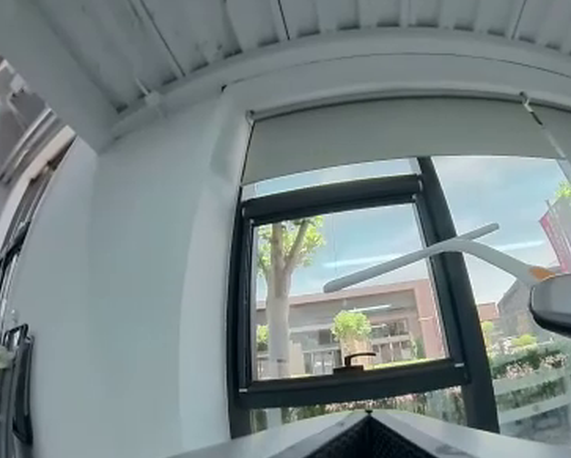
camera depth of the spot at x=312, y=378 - 0.761m
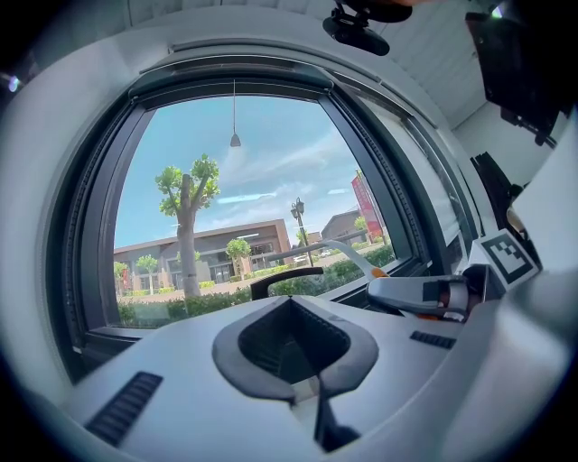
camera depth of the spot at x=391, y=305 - 0.108m
